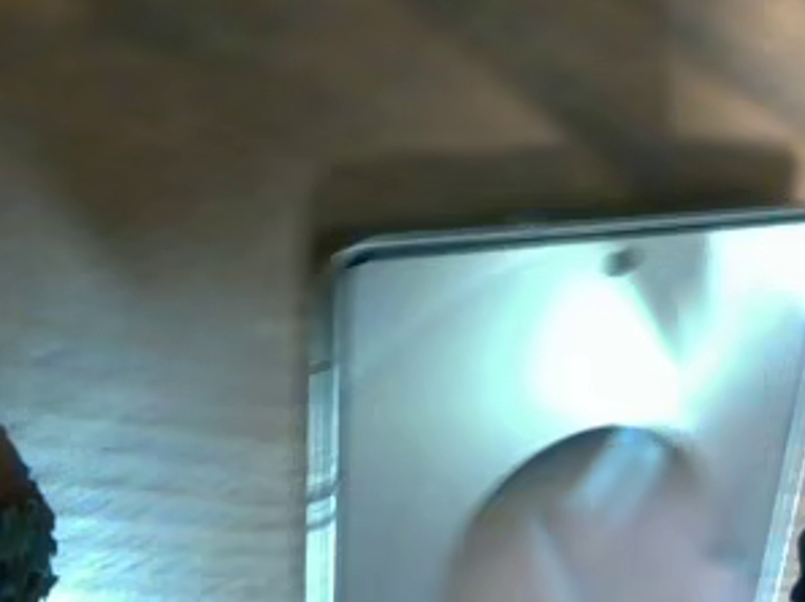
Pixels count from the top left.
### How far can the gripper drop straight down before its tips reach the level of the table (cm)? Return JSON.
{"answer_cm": 2.1}

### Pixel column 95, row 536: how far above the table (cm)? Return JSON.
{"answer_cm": 0.0}

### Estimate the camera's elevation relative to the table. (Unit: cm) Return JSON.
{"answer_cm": 9.3}

